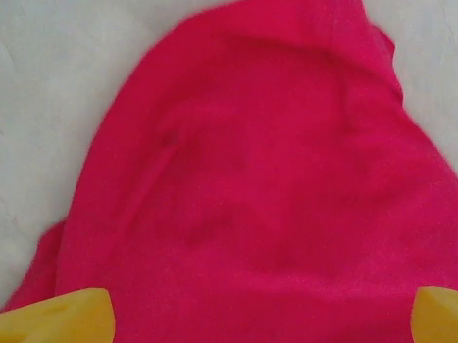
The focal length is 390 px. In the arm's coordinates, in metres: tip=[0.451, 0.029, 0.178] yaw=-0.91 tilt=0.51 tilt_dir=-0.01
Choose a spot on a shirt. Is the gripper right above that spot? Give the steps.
Shirt: pixel (275, 201)
Going straight down, the gripper lands at: (179, 206)
Gap right in the picture ~ 0.060 m
Gap up in the picture ~ 0.001 m
Picture right, in the arm's axes = (cos(yaw), sin(yaw)) = (cos(-0.91), sin(-0.91)) = (0.614, -0.790)
Picture up, in the arm's axes = (-sin(yaw), cos(yaw)) = (0.790, 0.614)
Move = gap right * picture right + gap up * picture up = 0.060 * (0.614, -0.790) + 0.001 * (0.790, 0.614) = (0.038, -0.047) m
New position = tip + move = (0.451, 0.029) + (0.038, -0.047) = (0.489, -0.018) m
Length of the move = sqrt(0.038**2 + (-0.047)**2) = 0.060 m
Lined up (within 0.02 m)? 0.060 >= 0.02, so no
